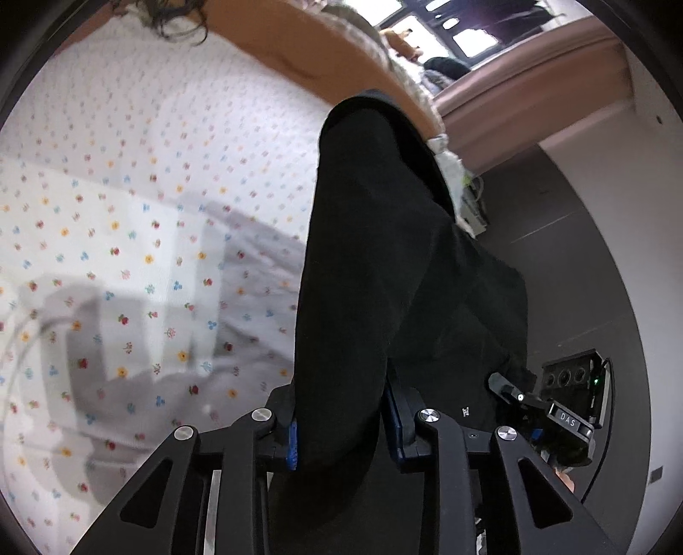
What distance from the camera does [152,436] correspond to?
11.8cm

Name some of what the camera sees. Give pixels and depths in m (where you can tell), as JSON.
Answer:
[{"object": "orange blanket", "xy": [273, 38]}, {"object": "white sheet", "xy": [141, 238], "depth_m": 0.155}, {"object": "black garment", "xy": [384, 265], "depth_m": 0.105}, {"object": "floor", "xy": [572, 265]}]

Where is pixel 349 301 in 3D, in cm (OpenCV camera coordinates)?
(0.3, 0.2, 9.8)

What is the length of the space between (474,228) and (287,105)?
4.735 ft

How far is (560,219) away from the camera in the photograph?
45.23 inches

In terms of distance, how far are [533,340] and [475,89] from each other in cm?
142.6

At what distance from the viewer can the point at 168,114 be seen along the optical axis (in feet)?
0.678

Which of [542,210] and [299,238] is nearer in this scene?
[299,238]

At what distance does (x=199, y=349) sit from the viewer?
164mm

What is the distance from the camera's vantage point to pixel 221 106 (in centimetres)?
27.1

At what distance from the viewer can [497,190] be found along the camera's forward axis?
1.470 metres

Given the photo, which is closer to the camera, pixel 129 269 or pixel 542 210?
pixel 129 269

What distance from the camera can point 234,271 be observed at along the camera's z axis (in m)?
0.209

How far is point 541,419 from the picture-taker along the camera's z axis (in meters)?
0.139

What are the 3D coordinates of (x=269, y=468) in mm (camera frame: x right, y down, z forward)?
(-22, 51, 64)

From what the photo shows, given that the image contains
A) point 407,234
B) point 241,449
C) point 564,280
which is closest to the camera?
point 241,449

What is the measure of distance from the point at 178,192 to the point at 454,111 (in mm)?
1520

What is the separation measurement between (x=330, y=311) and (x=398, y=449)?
0.182ft
